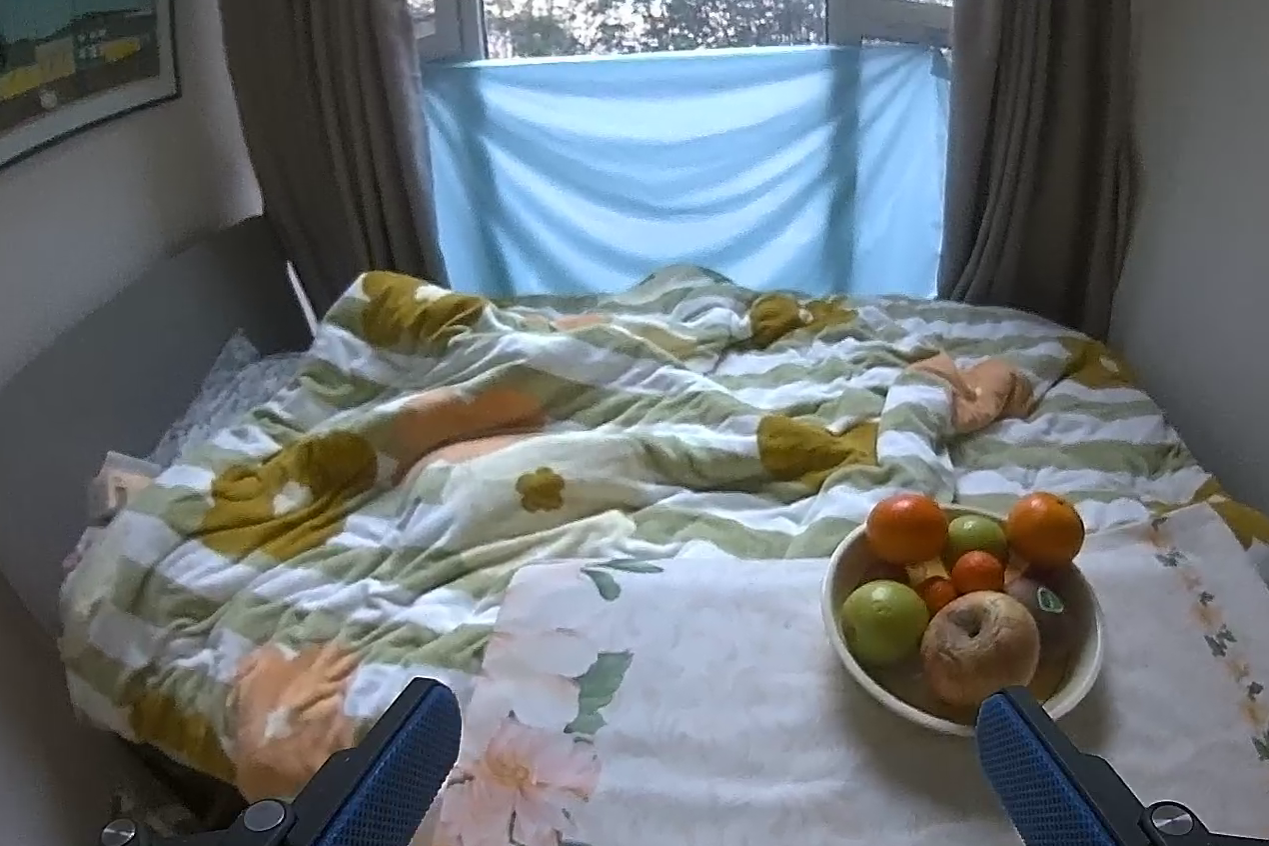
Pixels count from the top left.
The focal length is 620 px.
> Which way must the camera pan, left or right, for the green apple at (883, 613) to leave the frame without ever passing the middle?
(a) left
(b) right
(a)
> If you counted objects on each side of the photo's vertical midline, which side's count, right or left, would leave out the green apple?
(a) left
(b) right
(a)
